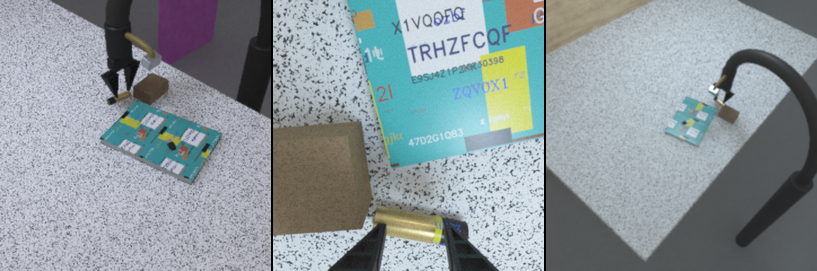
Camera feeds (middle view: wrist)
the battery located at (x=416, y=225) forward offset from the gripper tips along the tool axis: 0.9 centimeters.
